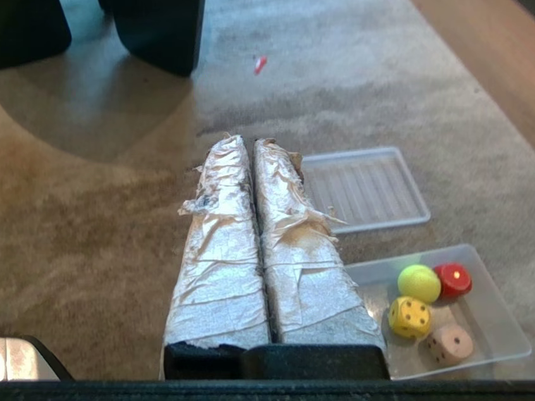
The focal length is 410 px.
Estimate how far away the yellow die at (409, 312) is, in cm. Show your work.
Physical size ≈ 6.4 cm
Edge pixels: (408, 337), (410, 297)
Size in pixels = √((410 - 408)² + (337 - 297)²) = 40 px
Distance from the camera = focal length · physical size / size in pixels = 410 · 6.4 / 40 = 65.6 cm
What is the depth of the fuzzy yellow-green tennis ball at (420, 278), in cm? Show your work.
Physical size ≈ 5.8 cm
Edge pixels: (415, 298), (425, 265)
Size in pixels = √((425 - 415)² + (298 - 265)²) = 34 px
Distance from the camera = focal length · physical size / size in pixels = 410 · 5.8 / 34 = 69.9 cm
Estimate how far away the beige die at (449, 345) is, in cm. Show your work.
Physical size ≈ 6.3 cm
Edge pixels: (432, 355), (468, 335)
Size in pixels = √((468 - 432)² + (355 - 335)²) = 41 px
Distance from the camera = focal length · physical size / size in pixels = 410 · 6.3 / 41 = 63.0 cm
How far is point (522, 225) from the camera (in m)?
0.792
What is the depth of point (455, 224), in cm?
79.6
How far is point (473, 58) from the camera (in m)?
1.075
